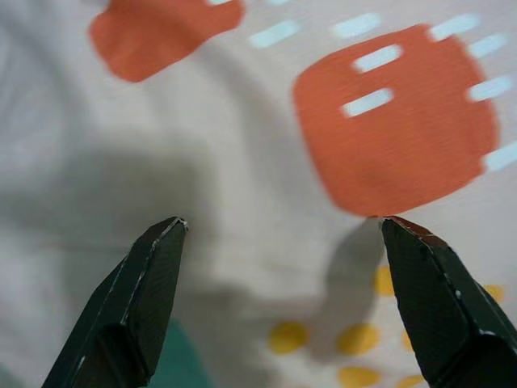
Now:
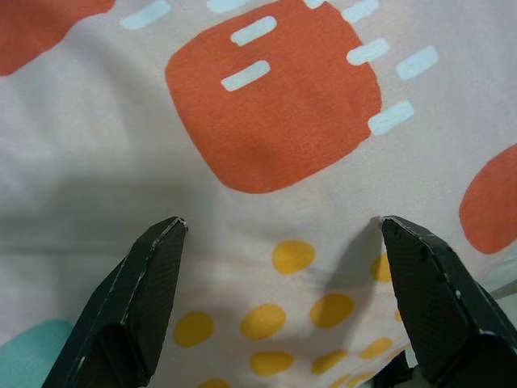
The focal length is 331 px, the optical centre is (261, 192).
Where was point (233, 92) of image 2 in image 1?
[353, 118]
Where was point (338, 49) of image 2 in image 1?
[459, 84]
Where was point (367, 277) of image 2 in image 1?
hidden
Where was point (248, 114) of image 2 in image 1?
[366, 140]
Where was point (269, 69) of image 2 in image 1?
[390, 98]
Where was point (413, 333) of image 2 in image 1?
on the gripper
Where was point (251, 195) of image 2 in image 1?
[358, 219]
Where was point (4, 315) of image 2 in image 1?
hidden
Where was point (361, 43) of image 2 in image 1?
[483, 79]
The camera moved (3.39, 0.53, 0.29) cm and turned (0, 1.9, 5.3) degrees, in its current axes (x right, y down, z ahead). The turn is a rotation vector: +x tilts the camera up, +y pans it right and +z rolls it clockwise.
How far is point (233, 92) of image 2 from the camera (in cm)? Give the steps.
Match in image 1: (353, 118)
Lens distortion: small
With the camera's turn undone = (353, 118) rotated by (0, -1.9, -5.3) degrees = (334, 111)
Parallax in x = 334 - 233 = 101 px
Pixels from centre = 334 - 261 = 73 px
Depth = (focal length * move right - pixels from centre * move ahead) / parallax = (331 * 3.39 - 73 * 0.29) / 101 = (1122.09 - 21.17) / 101 = 1100.92 / 101 = 10.9 cm
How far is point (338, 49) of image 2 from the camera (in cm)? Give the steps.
Match in image 1: (459, 84)
Lens distortion: small
With the camera's turn undone = (459, 84) rotated by (0, -1.9, -5.3) degrees = (434, 69)
Parallax in x = 434 - 338 = 96 px
Pixels from centre = 434 - 261 = 173 px
Depth = (focal length * move right - pixels from centre * move ahead) / parallax = (331 * 3.39 - 173 * 0.29) / 96 = (1122.09 - 50.17) / 96 = 1071.92 / 96 = 11.2 cm
